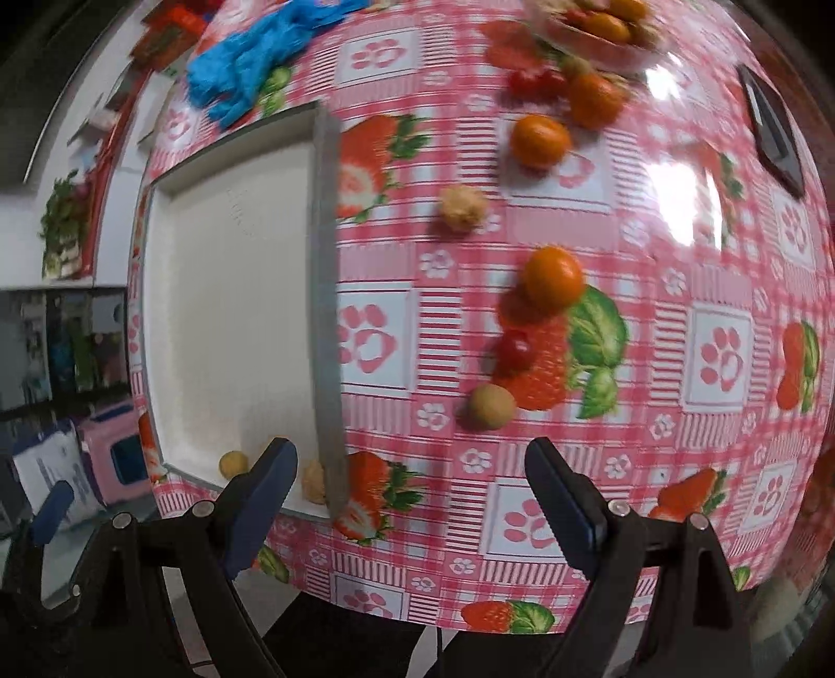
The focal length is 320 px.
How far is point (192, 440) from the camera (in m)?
0.24
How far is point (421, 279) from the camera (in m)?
0.17
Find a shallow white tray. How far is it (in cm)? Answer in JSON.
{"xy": [239, 262], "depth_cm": 20.6}
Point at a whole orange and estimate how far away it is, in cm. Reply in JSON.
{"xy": [540, 142], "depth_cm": 13.1}
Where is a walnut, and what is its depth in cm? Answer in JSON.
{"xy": [462, 203], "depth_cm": 15.4}
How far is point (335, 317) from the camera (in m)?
0.19
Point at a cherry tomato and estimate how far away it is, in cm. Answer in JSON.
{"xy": [514, 351], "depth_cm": 16.0}
